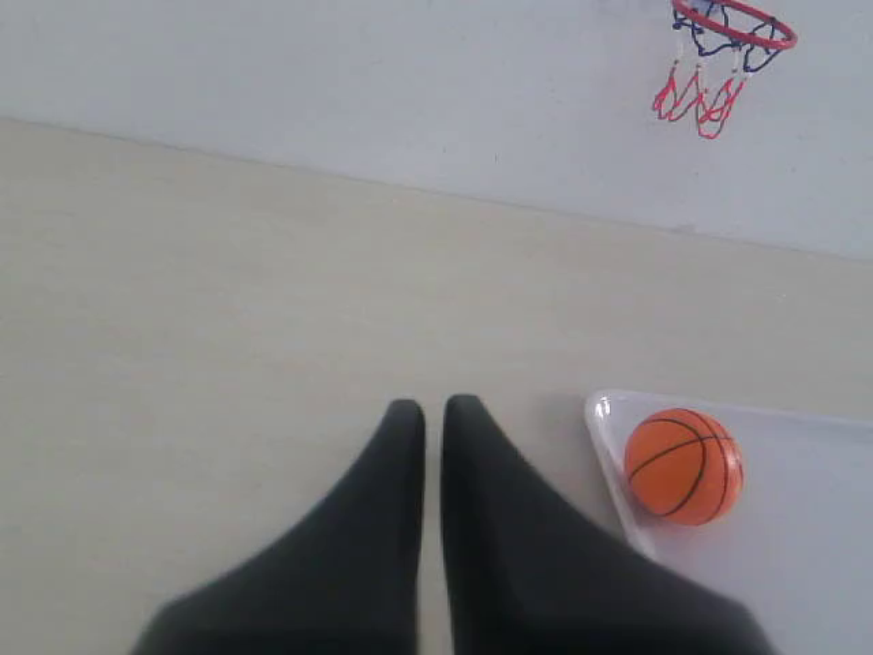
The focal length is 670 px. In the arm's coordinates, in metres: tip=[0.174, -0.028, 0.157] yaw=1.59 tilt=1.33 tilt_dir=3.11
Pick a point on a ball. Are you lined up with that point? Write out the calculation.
Ball: at (682, 466)
Where the gripper would land if lowered straight down: below the picture
Gap right in the picture: about 0.161 m
Gap up in the picture: about 0.156 m
Picture right, in the arm's axes = (cos(yaw), sin(yaw)) = (cos(1.59), sin(1.59)) = (-0.019, 1.000)
Picture up, in the arm's axes = (-sin(yaw), cos(yaw)) = (-1.000, -0.019)
Move = gap right * picture right + gap up * picture up = 0.161 * (-0.019, 1.000) + 0.156 * (-1.000, -0.019) = (-0.159, 0.158) m
Target = tip + move = (0.174, -0.028) + (-0.159, 0.158) = (0.015, 0.130) m
Length of the move = sqrt((-0.159)^2 + 0.158^2) = 0.224 m
Lined up (within 0.02 m)? 0.224 >= 0.02, so no
